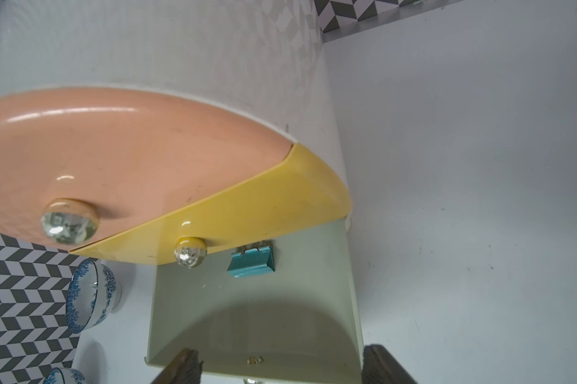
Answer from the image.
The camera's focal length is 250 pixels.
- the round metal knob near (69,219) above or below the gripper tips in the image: above
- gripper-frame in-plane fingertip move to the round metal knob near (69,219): left: 3.2 inches and up: 1.5 inches
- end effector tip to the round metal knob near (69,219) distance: 3.7 inches
